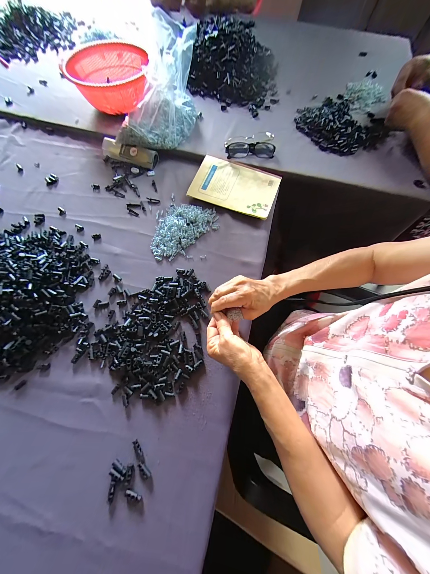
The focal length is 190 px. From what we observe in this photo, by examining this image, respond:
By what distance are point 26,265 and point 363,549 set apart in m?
0.62

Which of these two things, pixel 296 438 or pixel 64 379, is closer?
pixel 296 438

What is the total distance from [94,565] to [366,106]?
47.85 inches

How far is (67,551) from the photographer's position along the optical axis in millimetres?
265

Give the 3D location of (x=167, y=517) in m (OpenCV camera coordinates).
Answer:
(-0.070, 0.338, 0.273)

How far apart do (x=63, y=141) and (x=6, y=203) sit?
0.25 m

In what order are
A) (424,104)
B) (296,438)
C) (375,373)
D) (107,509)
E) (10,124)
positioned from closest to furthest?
(375,373) < (296,438) < (107,509) < (424,104) < (10,124)

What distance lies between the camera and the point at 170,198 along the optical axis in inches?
18.83

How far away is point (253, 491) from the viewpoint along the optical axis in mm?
310

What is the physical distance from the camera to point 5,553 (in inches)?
10.35

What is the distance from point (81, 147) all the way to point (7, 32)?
74.8 cm

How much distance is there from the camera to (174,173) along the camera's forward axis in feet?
1.70

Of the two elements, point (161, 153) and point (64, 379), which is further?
point (161, 153)

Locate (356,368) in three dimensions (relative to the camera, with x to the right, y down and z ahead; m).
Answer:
(0.168, 0.097, 0.221)

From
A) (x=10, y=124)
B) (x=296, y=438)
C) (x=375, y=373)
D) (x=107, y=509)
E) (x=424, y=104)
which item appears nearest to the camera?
(x=375, y=373)

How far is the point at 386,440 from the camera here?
0.17 metres

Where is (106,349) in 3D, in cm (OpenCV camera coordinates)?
(-20.1, 11.6, 34.7)

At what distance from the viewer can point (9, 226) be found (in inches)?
17.74

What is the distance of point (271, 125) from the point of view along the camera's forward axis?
1.805 feet

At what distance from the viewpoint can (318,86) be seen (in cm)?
88.4

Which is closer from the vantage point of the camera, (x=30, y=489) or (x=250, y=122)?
(x=30, y=489)

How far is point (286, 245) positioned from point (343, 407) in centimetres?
90.2

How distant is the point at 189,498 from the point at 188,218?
20.00 inches
